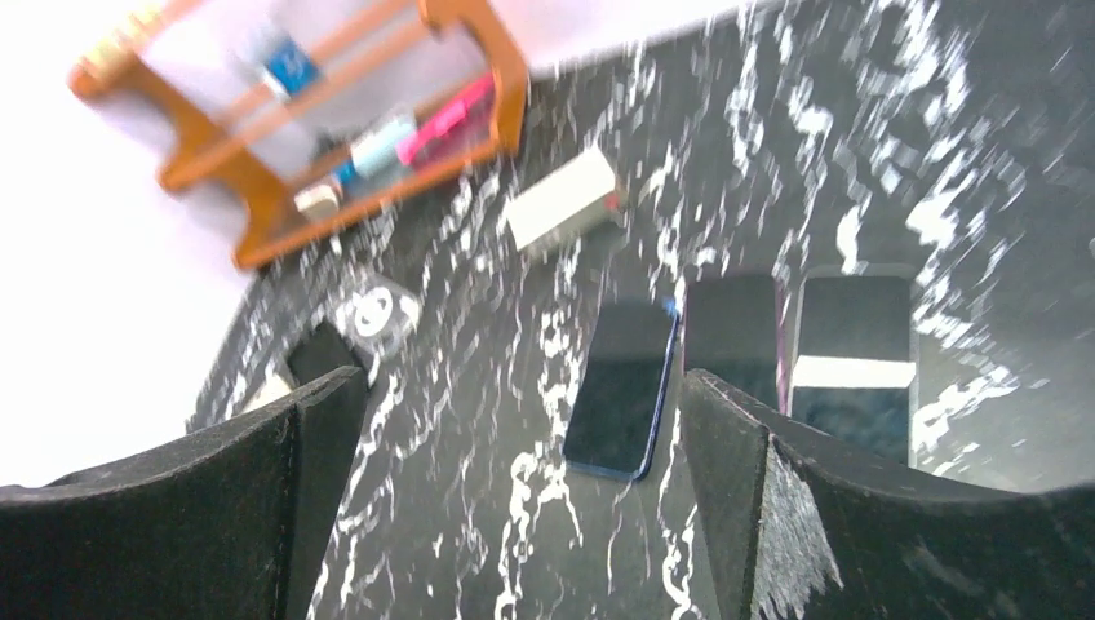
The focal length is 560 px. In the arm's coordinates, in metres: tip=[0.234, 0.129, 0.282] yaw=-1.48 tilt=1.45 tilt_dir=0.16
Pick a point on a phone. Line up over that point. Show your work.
Phone: pixel (625, 380)
Spot straight below the gripper: (756, 540)
Gap right in the image ≈ -0.076 m
Gap up in the image ≈ 0.129 m
Image right, in the arm's axes = (cos(yaw), sin(yaw)) = (cos(-1.48), sin(-1.48)) = (0.091, -0.996)
Image up, in the arm's axes = (-sin(yaw), cos(yaw)) = (0.996, 0.091)
Move = gap right · image right + gap up · image up = -0.076 · (0.091, -0.996) + 0.129 · (0.996, 0.091) = (0.122, 0.087) m
New position = tip + move = (0.234, 0.129) + (0.122, 0.087) = (0.356, 0.216) m
Length of the move = √(0.122² + 0.087²) = 0.150 m
Already lined up (within 0.02 m)? 0.150 ≥ 0.02, so no
